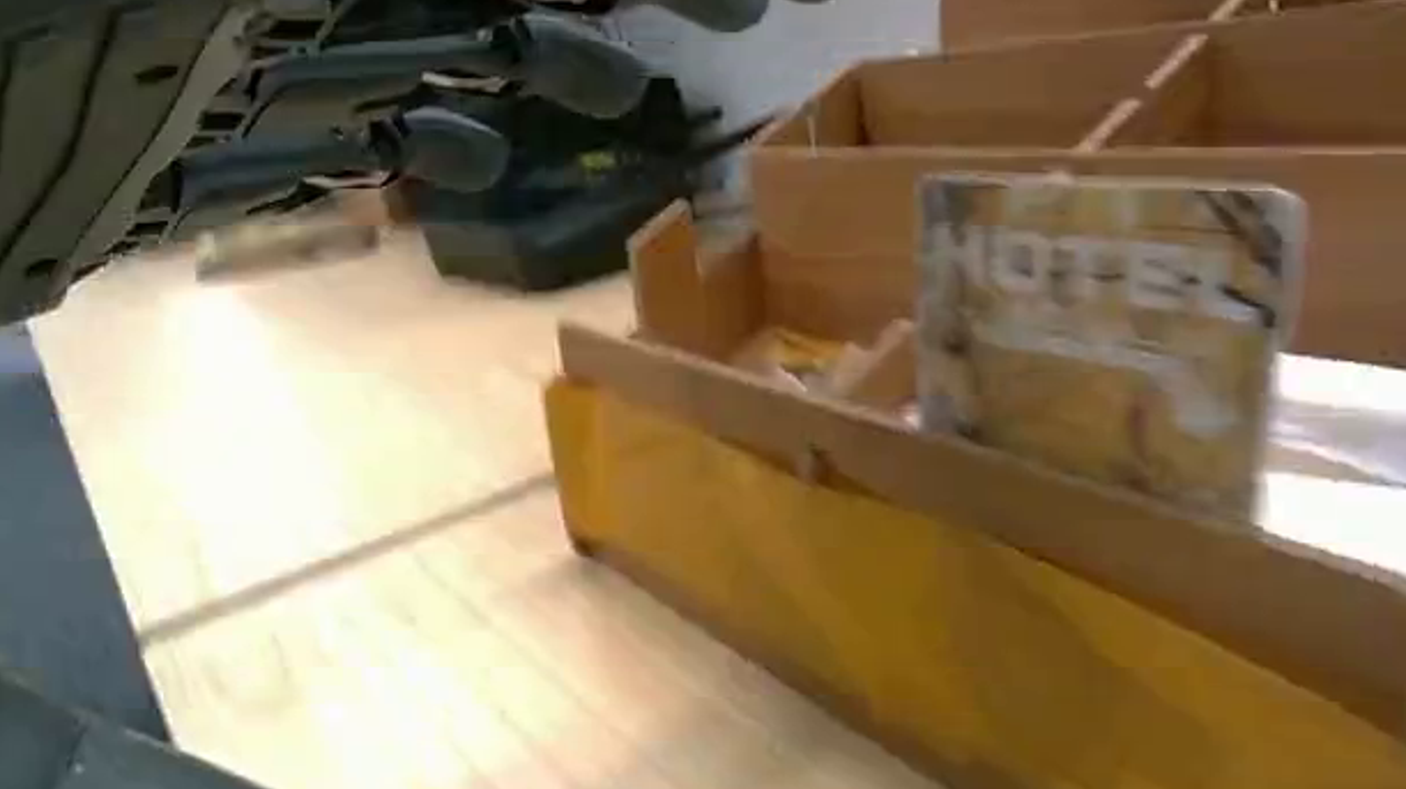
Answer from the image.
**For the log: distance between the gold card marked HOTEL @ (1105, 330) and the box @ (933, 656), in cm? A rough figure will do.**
~7 cm

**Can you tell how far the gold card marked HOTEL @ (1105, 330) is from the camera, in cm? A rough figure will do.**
~14 cm

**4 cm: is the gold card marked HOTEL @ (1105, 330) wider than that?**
yep

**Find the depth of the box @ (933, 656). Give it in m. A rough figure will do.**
~0.18 m

